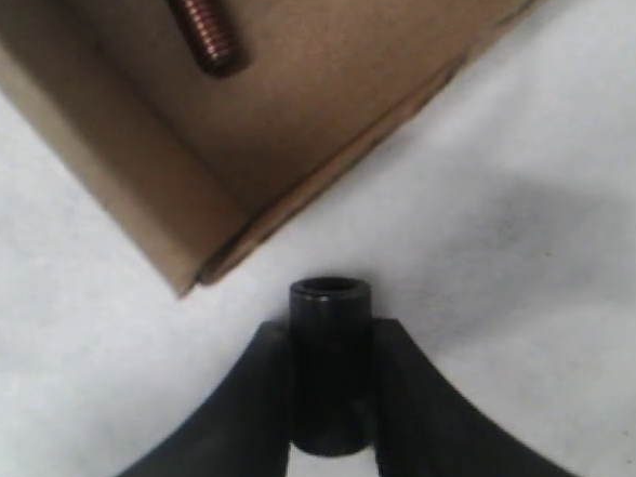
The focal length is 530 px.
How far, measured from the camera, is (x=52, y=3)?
0.11 metres

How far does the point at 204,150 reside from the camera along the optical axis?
123 mm

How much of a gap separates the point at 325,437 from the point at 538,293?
0.06 metres

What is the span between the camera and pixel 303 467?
0.441 feet

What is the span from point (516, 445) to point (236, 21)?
3.96 inches

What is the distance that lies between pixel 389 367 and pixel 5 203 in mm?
93

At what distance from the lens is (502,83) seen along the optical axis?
0.408 feet

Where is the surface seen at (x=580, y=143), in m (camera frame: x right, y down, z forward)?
(0.063, -0.023, 0.127)

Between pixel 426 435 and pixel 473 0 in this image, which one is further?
pixel 473 0

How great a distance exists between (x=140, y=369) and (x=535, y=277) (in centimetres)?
9.7

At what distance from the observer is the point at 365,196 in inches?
4.97

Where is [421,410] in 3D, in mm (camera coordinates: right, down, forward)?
(15, 25, 80)

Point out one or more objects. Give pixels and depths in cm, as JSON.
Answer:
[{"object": "sleeve", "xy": [329, 387], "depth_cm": 10.9}]

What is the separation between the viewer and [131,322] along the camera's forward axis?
0.418 feet

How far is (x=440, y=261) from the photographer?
129 mm

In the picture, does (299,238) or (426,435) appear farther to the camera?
(299,238)

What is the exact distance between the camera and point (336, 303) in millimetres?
109

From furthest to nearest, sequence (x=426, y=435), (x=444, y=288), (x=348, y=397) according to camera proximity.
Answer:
(x=444, y=288) > (x=348, y=397) > (x=426, y=435)
